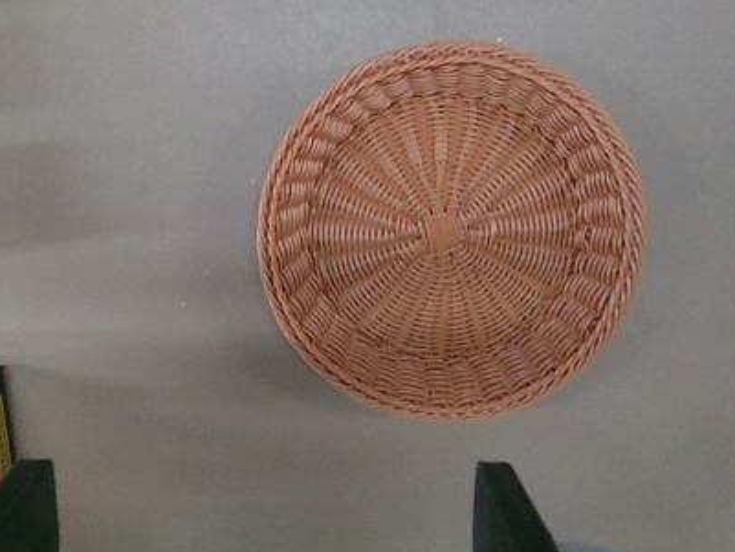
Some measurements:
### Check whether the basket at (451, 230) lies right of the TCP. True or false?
true

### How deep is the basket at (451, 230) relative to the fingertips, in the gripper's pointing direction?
For the fingertips to be even with the basket at (451, 230), the arm must advance 0.419 meters.

